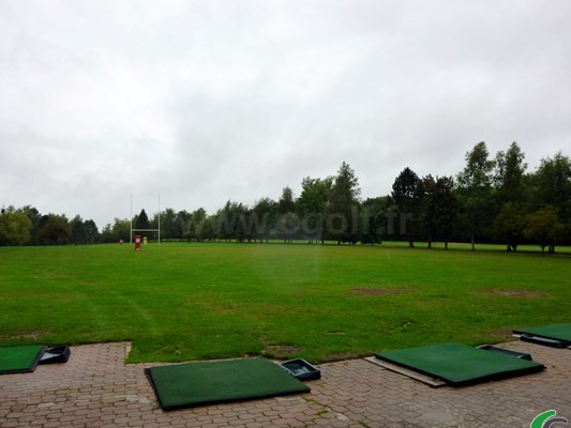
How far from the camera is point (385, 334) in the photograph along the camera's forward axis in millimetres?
8837

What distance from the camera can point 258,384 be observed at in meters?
5.60

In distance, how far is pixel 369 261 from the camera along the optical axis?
31266mm

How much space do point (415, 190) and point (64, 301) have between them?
197 ft

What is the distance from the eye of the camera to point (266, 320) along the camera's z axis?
1009cm

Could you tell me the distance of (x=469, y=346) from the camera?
789cm

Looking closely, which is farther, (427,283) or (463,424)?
(427,283)

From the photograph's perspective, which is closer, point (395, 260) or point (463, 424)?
point (463, 424)

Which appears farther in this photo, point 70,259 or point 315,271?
point 70,259

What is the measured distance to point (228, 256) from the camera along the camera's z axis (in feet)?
123

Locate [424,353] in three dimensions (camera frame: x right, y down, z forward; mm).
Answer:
(2540, 2551, 7206)

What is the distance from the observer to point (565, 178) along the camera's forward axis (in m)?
47.8

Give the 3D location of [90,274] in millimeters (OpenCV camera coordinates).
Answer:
(-10147, 3167, 21082)

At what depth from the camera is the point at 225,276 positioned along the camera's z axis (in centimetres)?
2010

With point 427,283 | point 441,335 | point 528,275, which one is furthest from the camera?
point 528,275

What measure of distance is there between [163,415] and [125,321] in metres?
5.96

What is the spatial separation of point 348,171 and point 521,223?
1344 inches

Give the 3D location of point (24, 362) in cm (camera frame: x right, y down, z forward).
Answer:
(-433, 247, 671)

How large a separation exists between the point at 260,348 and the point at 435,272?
58.9ft

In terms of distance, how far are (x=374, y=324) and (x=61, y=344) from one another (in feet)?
22.5

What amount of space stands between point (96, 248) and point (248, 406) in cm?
5662

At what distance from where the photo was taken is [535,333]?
8.89 m

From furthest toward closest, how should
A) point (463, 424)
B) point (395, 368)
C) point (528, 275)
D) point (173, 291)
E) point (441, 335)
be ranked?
point (528, 275), point (173, 291), point (441, 335), point (395, 368), point (463, 424)
